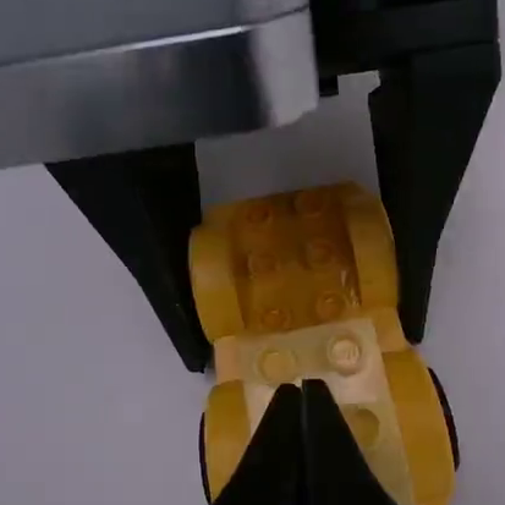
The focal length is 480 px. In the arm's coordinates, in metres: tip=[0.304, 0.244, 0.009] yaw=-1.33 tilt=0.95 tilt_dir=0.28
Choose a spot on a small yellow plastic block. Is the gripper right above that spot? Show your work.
Small yellow plastic block: at (295, 269)
Going straight down, the gripper lands at: (315, 435)
Offset right in the picture ≈ -0.004 m
Offset up in the picture ≈ 0.037 m
Picture right, in the arm's axes = (cos(yaw), sin(yaw)) = (cos(-1.33), sin(-1.33)) = (0.238, -0.971)
Picture up, in the arm's axes = (-sin(yaw), cos(yaw)) = (0.971, 0.238)
Move = offset right × picture right + offset up × picture up = -0.004 × (0.238, -0.971) + 0.037 × (0.971, 0.238) = (0.035, 0.013) m
Target = tip + move = (0.304, 0.244) + (0.035, 0.013) = (0.339, 0.257) m
Length of the move = √(0.035² + 0.013²) = 0.037 m
Lined up (within 0.02 m)? 0.037 ≥ 0.02, so no
